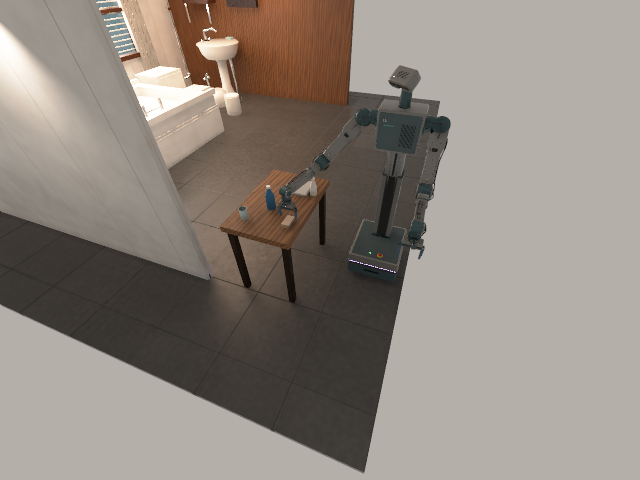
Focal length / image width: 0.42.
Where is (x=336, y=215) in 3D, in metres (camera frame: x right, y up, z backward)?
(0.193, 0.287, -3.308)

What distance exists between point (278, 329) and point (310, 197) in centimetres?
109.7

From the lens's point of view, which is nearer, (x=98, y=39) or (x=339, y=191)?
(x=98, y=39)

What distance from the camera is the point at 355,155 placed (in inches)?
171.16

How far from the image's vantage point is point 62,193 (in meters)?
2.524

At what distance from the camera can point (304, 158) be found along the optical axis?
4.292 meters

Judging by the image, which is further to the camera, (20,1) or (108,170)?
(108,170)

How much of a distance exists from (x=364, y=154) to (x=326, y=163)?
2.591 metres

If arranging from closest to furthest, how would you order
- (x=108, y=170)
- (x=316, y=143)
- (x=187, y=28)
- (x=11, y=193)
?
(x=108, y=170) → (x=11, y=193) → (x=316, y=143) → (x=187, y=28)

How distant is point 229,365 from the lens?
6.803 ft

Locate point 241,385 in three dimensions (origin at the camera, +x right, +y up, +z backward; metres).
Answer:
(-0.549, -1.017, -1.974)

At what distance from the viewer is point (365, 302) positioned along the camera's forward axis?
2452 millimetres

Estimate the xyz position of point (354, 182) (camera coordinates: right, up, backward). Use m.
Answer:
(0.465, 0.775, -3.807)

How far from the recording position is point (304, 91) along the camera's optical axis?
236.91 inches

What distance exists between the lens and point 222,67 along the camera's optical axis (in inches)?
225.40

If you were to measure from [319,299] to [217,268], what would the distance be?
1054 millimetres

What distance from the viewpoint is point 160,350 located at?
2.159 m

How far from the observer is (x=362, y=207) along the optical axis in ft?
11.198

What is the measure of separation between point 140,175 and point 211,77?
19.200ft

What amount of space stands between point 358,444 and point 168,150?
4.140m

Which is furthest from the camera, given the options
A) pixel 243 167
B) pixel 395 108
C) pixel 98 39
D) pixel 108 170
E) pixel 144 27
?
pixel 144 27

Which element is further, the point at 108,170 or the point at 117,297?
the point at 117,297

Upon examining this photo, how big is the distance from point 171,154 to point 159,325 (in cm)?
273.2
